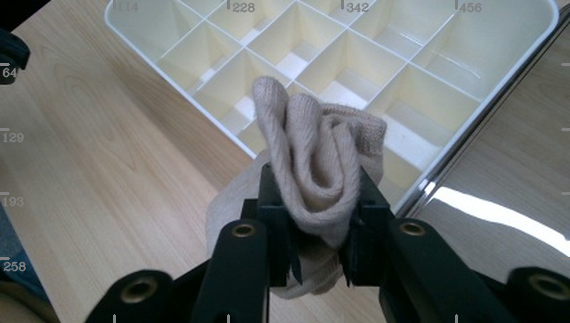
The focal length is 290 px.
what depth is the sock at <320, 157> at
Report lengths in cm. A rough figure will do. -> 8 cm.
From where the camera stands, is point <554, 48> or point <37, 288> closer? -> Point <554, 48>.
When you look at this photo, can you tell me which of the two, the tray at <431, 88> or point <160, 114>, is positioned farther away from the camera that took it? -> Point <160, 114>.
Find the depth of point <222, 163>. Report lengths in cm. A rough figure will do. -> 27 cm.
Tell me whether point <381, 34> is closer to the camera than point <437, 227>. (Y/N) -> N.
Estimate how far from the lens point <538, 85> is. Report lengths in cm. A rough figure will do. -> 24 cm.
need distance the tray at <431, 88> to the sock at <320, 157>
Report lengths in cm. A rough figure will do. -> 17 cm.
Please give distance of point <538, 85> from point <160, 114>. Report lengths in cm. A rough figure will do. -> 34 cm.
